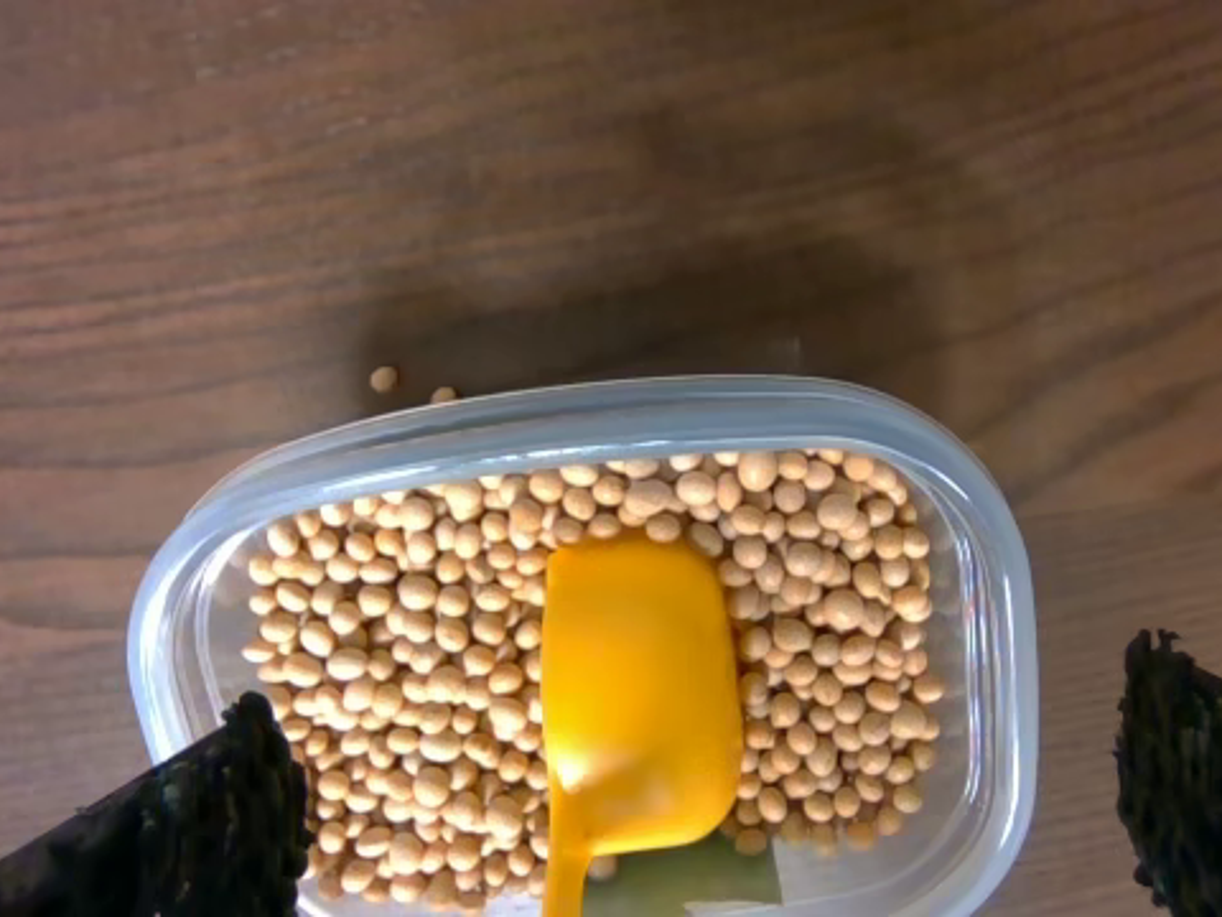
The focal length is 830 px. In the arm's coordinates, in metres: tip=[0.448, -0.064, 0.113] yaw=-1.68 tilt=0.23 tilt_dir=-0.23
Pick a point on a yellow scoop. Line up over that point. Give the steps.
Yellow scoop: pixel (642, 709)
Spot straight below the gripper: (668, 573)
Offset right in the image ≈ -0.005 m
Offset up in the image ≈ -0.024 m
Image right, in the arm's axes = (cos(yaw), sin(yaw)) = (cos(-1.68), sin(-1.68)) = (-0.109, -0.994)
Image up, in the arm's axes = (-sin(yaw), cos(yaw)) = (0.994, -0.109)
Move = offset right · image right + offset up · image up = -0.005 · (-0.109, -0.994) + (-0.024) · (0.994, -0.109) = (-0.023, 0.008) m
Goal = tip + move = (0.448, -0.064) + (-0.023, 0.008) = (0.425, -0.056) m
Distance to move = √((-0.023)² + 0.008²) = 0.024 m
Already lined up (within 0.02 m)? 0.024 ≥ 0.02, so no
